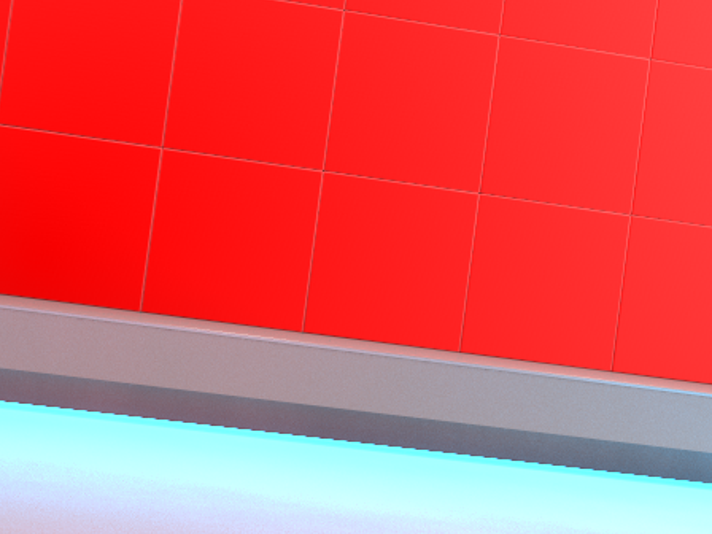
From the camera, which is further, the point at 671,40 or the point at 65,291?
the point at 671,40

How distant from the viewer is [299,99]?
4306 mm

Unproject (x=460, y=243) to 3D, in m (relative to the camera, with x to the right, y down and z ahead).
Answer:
(0.32, -0.07, 4.42)

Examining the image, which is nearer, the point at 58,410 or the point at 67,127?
the point at 58,410

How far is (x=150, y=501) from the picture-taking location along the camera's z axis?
233 cm

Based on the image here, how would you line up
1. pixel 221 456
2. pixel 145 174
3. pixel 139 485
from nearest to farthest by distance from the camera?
pixel 139 485, pixel 221 456, pixel 145 174

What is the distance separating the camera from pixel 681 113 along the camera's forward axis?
15.0ft

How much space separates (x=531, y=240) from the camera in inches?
176

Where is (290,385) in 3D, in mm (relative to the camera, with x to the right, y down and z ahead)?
(-164, 293, 3496)

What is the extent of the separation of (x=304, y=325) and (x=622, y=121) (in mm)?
1204

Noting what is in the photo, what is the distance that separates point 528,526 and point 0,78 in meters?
2.25

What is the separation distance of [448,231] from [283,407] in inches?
38.8

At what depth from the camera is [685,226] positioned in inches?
180

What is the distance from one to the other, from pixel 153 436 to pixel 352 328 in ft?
3.99

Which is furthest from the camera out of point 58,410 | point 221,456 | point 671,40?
point 671,40

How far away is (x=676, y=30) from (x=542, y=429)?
5.21 ft

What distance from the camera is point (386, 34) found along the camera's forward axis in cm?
437

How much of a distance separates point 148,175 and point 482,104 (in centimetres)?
107

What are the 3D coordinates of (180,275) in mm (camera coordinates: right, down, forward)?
(-530, 26, 4229)

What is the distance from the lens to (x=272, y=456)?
3.17m

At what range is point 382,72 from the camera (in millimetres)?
4360

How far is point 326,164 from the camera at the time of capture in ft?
14.2

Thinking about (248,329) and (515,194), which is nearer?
(248,329)
